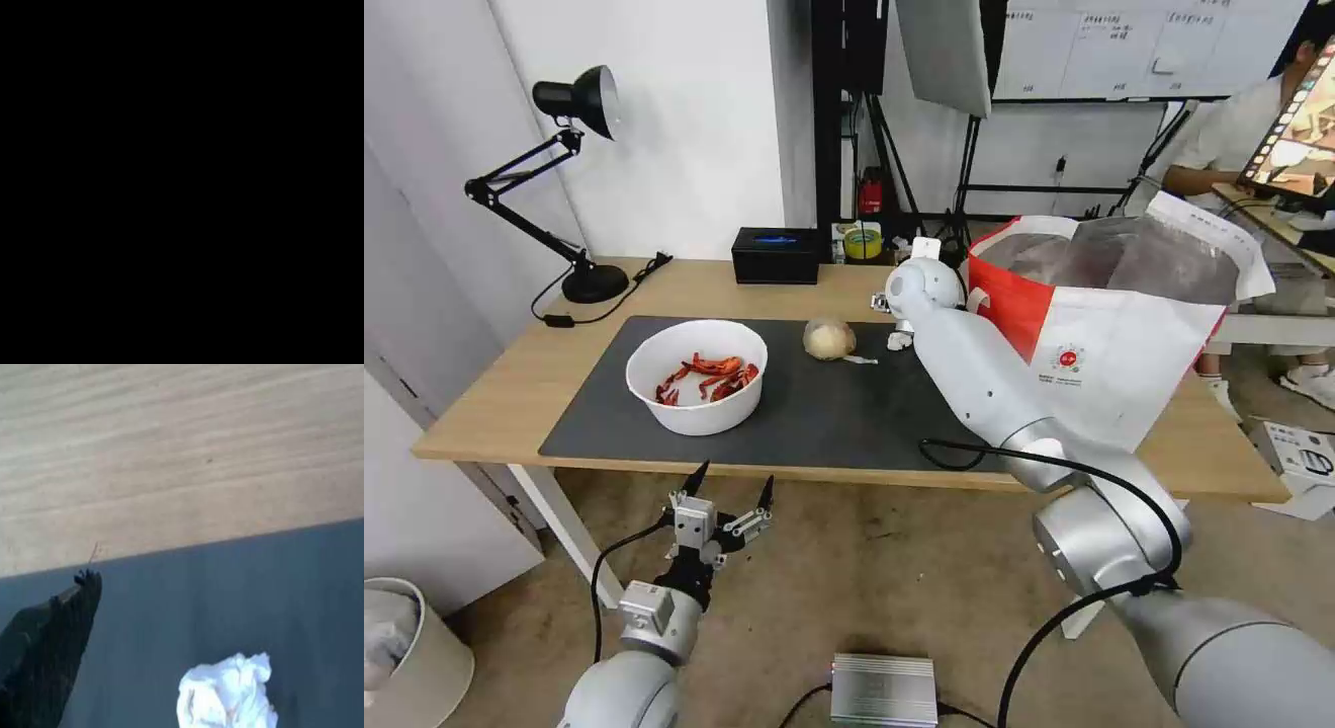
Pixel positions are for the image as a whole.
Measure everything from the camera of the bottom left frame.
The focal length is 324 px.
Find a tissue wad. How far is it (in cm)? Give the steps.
Location: (225, 717)
Endpoints: (178, 720), (277, 717)
Size in the image = √((277 − 178)² + (720 − 717)²) = 99 px
Real size ≈ 4.8 cm
Distance = focal length × real size / size in the image = 324 × 4.8 / 99 = 15.7 cm
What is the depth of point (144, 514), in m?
0.220
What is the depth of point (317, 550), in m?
0.201
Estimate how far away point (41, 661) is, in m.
0.082
